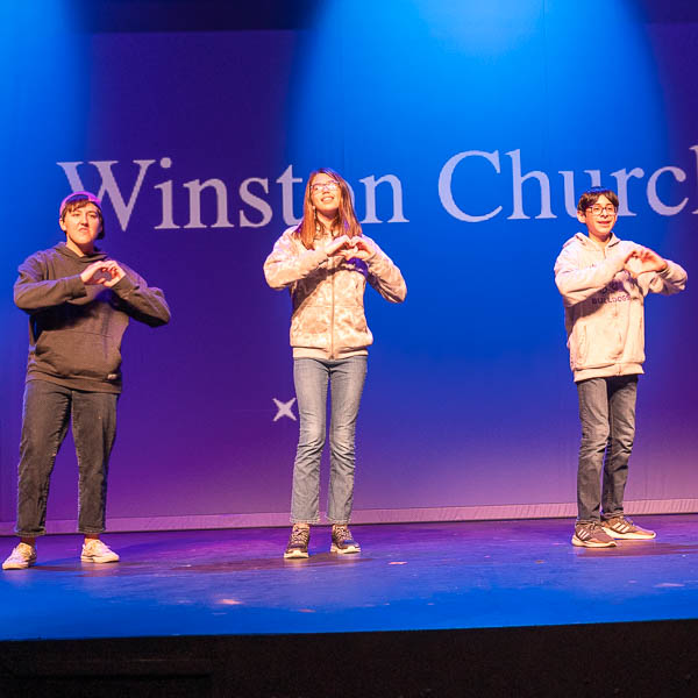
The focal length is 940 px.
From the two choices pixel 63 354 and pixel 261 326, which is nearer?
pixel 63 354

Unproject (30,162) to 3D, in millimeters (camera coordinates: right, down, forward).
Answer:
(-1642, -964, 4828)

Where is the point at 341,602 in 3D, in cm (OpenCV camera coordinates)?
(-2, 66, 246)

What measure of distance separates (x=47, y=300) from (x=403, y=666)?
6.59 ft

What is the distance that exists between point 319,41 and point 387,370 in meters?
1.75

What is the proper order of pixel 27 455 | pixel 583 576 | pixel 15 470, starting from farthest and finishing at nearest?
pixel 15 470
pixel 27 455
pixel 583 576

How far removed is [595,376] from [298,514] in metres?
1.26

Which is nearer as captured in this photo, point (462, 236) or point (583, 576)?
point (583, 576)

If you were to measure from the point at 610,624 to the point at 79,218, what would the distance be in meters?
2.48

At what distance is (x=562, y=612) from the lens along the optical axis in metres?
2.22

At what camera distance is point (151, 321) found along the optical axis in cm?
366

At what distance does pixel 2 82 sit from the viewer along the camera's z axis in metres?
4.85

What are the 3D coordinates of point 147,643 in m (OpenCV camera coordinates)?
(-0.45, 0.66, 2.11)

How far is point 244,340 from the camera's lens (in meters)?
4.82

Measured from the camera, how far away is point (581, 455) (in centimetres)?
368

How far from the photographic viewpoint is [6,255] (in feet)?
15.8

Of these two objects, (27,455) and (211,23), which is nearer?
(27,455)

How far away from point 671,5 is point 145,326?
10.5 feet

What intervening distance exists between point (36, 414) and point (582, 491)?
6.86 feet

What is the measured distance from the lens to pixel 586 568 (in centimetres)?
297

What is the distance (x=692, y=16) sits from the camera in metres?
4.91

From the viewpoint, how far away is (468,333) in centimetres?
484

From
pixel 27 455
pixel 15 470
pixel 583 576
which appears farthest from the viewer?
pixel 15 470
